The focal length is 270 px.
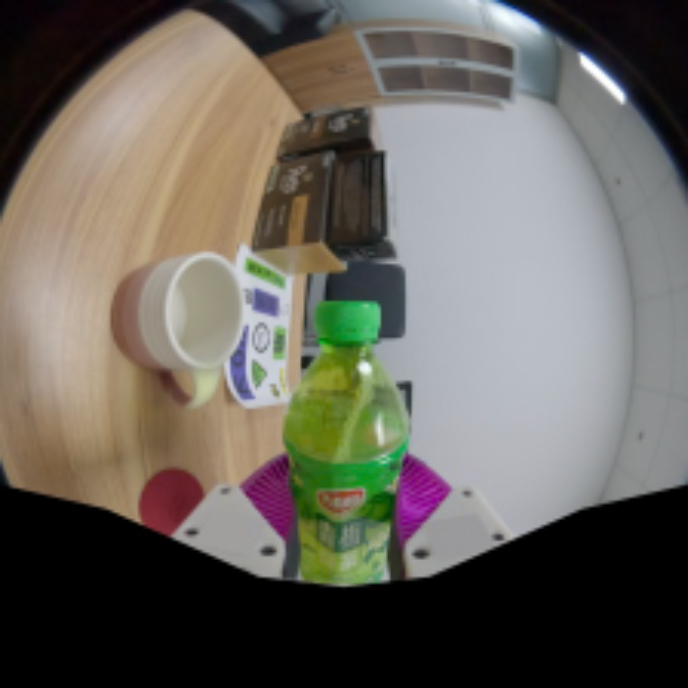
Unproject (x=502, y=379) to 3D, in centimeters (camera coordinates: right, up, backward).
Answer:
(82.5, -19.4, -123.5)

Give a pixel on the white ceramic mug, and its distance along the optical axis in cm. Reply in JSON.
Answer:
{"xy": [179, 311], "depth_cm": 18.5}

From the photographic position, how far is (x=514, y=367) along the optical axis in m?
1.217

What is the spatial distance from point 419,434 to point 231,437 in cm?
125.5

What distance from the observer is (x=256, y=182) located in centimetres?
28.8

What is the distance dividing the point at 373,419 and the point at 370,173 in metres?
0.286

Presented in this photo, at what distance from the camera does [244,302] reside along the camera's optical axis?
0.177m

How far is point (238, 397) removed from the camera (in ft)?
0.863

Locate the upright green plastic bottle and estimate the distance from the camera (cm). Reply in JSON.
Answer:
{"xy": [348, 456], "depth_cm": 8.9}

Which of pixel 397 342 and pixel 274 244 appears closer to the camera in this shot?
pixel 274 244

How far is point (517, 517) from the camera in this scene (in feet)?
3.721

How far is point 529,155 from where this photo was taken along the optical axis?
1135mm

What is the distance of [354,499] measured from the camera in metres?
0.092

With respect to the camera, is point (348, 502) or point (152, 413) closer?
point (348, 502)

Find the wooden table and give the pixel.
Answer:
[124, 185]

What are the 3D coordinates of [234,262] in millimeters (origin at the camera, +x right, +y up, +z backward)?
(-124, 89, -273)

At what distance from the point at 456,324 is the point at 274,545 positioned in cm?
139.7

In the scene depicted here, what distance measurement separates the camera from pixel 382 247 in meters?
0.281

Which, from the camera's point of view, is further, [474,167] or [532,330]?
[474,167]

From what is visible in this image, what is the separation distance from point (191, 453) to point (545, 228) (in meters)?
1.814
